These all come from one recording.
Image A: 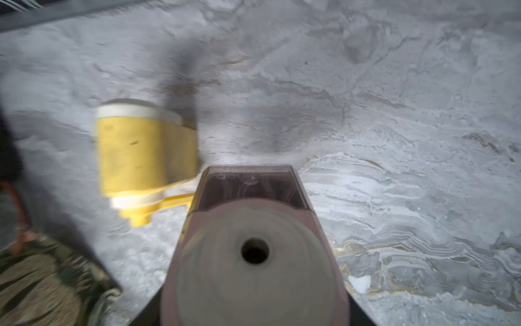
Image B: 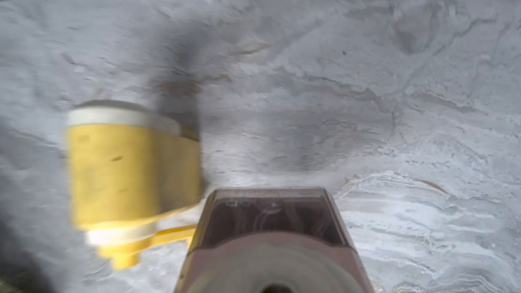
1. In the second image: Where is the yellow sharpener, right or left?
Left
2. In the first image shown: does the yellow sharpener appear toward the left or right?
Left
